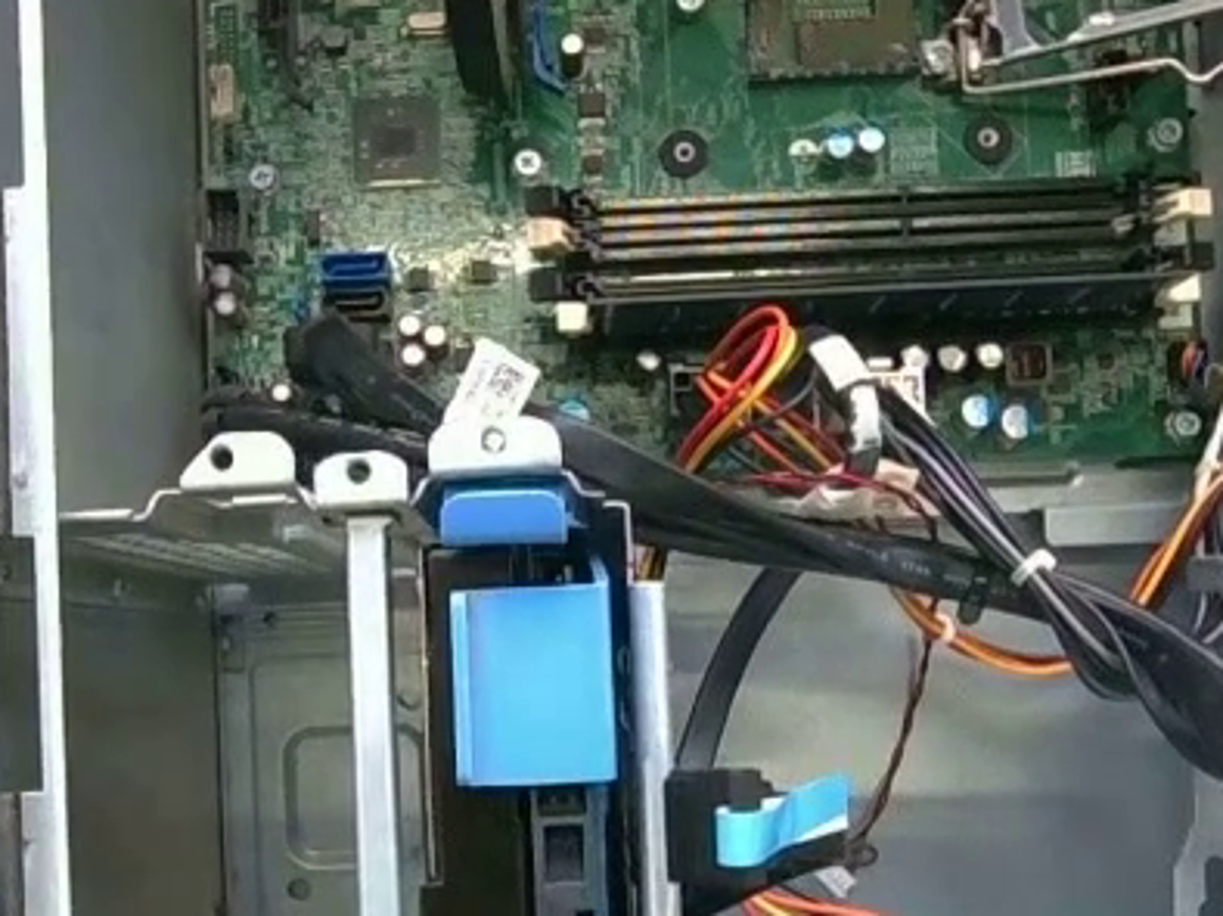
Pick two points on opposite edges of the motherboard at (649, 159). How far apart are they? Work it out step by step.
True size ≈ 24.3 cm
Edge pixels: (206, 159), (1187, 159)
Size in pixels = 1187 − 206 = 981 px
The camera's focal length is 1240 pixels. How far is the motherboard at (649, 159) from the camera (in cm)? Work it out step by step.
Distance = focal length × true size ÷ size in pixels = 1240 × 24.3 ÷ 981 = 30.7 cm
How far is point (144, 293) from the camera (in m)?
0.25
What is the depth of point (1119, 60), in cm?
29.0
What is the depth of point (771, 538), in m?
0.24
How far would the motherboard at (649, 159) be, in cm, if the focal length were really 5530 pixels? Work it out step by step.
Distance = focal length × true size ÷ size in pixels = 5530 × 24.3 ÷ 981 = 137.0 cm
